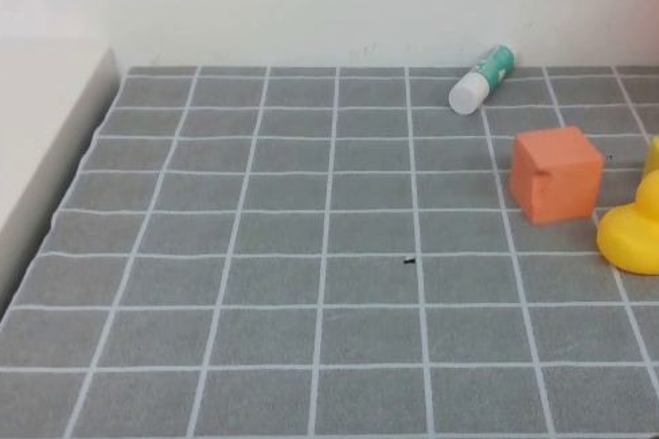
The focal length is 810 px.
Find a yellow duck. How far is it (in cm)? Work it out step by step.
Pixel: (646, 237)
Edge pixels: (643, 274), (652, 172)
Apparent size = sqrt((652 - 643)^2 + (274 - 172)^2) = 102 px
True size: about 5.3 cm
Distance = focal length * true size / apparent size = 810 * 5.3 / 102 = 42.1 cm
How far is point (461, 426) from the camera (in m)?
0.34
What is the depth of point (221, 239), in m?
0.44
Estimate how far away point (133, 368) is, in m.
0.37
